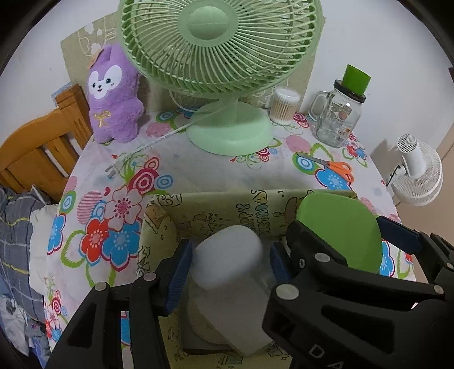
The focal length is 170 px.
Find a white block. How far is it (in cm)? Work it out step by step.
Pixel: (227, 255)
Opposite edges: (213, 234), (237, 279)
Apparent size = sqrt((237 - 213)**2 + (279 - 234)**2) = 51 px
Physical size ~ 3.4 cm
Depth = focal length * physical size / apparent size = 170 * 3.4 / 51 = 11.3 cm
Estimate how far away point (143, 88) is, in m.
0.310
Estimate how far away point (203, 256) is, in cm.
10.9
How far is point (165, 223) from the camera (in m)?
0.140
